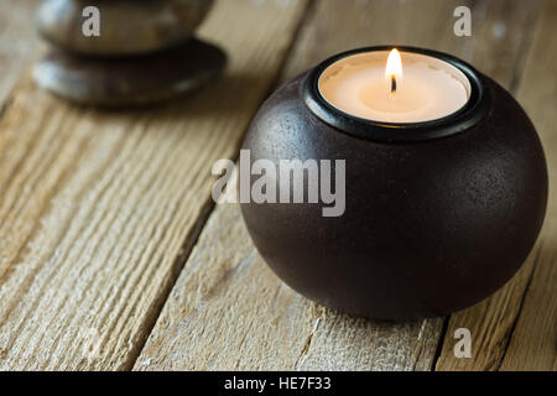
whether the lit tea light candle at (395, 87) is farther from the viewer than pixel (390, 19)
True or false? false
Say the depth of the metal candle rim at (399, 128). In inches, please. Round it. approximately 12 inches
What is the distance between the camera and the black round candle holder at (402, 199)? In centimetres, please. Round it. approximately 31 centimetres
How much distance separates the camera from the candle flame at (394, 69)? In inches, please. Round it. approximately 13 inches
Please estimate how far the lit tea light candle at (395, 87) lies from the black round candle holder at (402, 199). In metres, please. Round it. approximately 0.04 metres
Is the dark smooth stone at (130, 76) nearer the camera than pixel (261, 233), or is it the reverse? pixel (261, 233)
